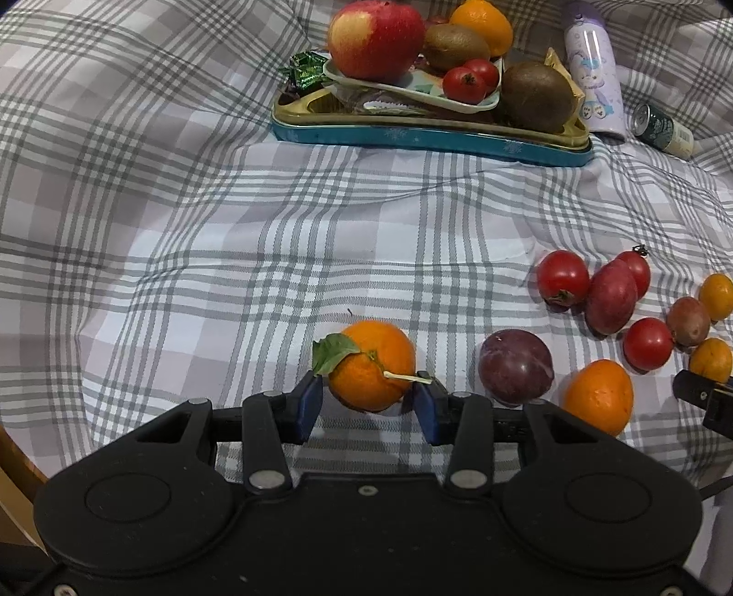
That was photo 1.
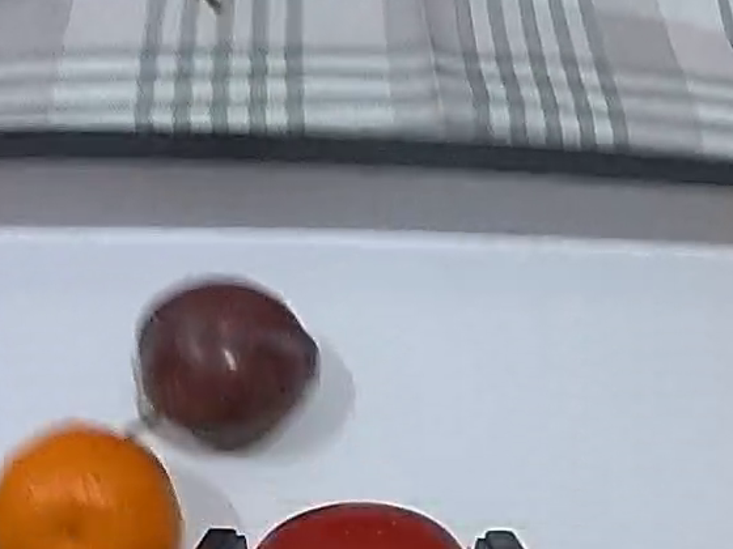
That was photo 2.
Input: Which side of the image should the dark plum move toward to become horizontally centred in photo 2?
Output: right
